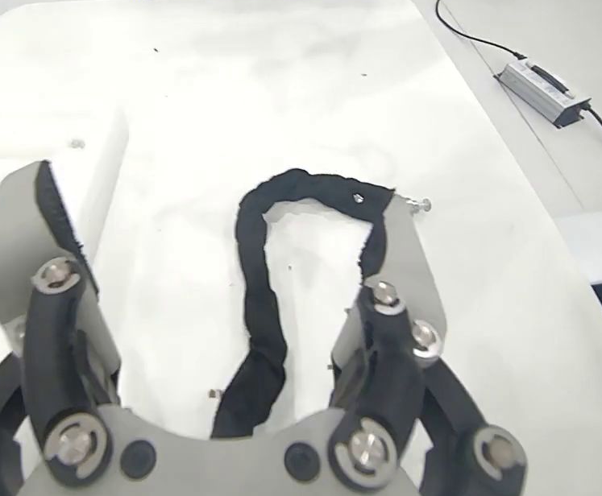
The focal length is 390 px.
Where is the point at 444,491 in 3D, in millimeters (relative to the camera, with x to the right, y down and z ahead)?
(26, 44, 81)

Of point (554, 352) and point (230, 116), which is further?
point (230, 116)

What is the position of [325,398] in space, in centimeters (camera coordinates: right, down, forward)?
(1.5, 9.6, 27.0)

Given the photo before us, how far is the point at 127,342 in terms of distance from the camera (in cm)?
26.6

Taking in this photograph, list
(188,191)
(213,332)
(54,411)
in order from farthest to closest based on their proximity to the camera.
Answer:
(188,191)
(213,332)
(54,411)

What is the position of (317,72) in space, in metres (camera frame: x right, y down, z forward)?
(0.021, -0.203, 0.437)

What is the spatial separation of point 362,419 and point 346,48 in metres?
0.484

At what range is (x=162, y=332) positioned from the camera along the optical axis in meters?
0.273

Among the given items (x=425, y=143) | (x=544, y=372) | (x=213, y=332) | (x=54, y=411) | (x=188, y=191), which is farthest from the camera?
(x=425, y=143)

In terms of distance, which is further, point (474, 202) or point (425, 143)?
point (425, 143)

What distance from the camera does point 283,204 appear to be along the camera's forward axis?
13.39 inches

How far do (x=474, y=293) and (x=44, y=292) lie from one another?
30.8cm

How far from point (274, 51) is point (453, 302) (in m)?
0.339

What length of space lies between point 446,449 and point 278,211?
0.264m

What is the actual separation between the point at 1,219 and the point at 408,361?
103 millimetres

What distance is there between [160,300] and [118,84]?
0.882 ft

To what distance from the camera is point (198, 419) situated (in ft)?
0.825

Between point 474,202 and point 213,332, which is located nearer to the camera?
point 213,332

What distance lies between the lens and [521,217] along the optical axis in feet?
1.199

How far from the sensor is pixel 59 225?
0.306ft

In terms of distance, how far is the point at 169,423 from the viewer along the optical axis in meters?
0.247

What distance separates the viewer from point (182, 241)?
12.18 inches

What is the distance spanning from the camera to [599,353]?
1.025ft
